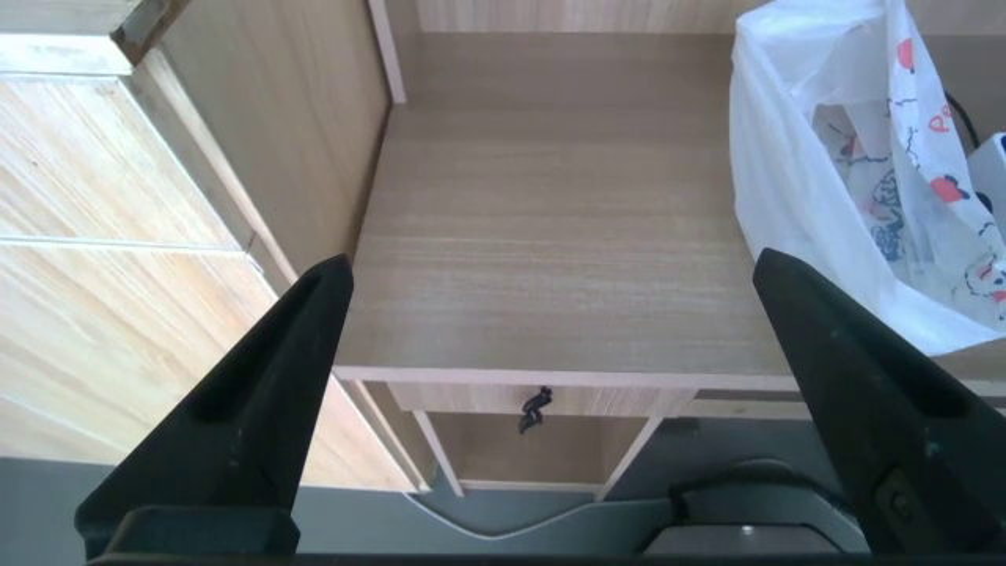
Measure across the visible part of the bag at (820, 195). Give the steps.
Real span ~ 19.7 cm
Opposite edges: (742, 227), (959, 141)
Span in the image = sqrt((959 - 742)**2 + (227 - 141)**2) = 233 px
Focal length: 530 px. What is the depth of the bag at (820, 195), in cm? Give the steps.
Distance from the camera = focal length * real span / span in the image = 530 * 19.7 / 233 = 44.8 cm
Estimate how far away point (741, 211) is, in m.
0.455
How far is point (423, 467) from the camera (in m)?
0.923
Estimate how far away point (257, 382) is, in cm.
9.0
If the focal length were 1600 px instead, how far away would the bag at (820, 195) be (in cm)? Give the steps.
Distance from the camera = focal length * real span / span in the image = 1600 * 19.7 / 233 = 135.3 cm
